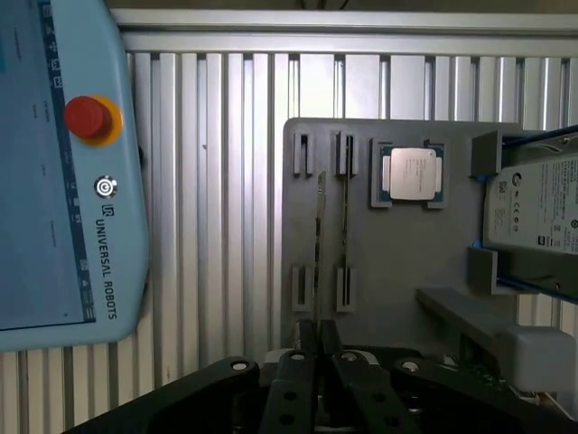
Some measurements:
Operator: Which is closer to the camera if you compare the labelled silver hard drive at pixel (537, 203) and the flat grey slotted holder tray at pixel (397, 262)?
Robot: The labelled silver hard drive.
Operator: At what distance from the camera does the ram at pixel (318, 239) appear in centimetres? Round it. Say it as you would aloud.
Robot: Thirty centimetres.
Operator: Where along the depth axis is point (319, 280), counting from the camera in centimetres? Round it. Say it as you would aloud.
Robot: Twenty-nine centimetres.
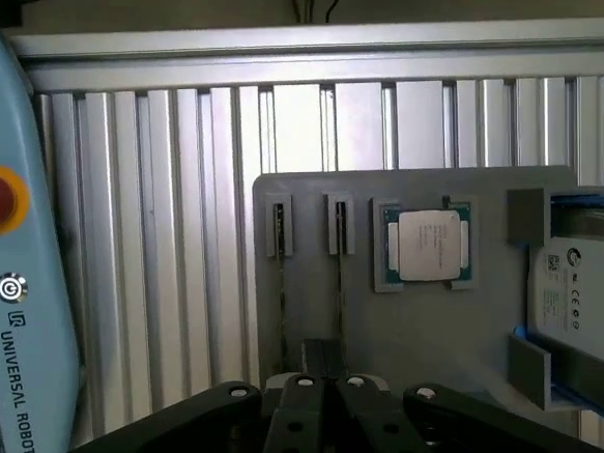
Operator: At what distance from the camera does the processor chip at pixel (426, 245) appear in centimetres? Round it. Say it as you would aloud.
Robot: Twenty-five centimetres.
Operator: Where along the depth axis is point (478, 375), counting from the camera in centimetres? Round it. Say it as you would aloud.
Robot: Twenty-seven centimetres.
